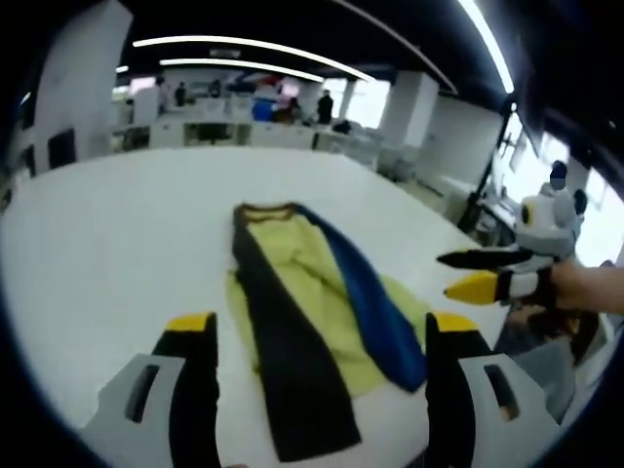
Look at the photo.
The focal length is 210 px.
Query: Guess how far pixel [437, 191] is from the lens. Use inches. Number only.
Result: 178.9
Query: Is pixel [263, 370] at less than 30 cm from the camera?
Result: Yes
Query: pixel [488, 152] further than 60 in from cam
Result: Yes
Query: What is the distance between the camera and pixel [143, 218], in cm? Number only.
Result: 32.6
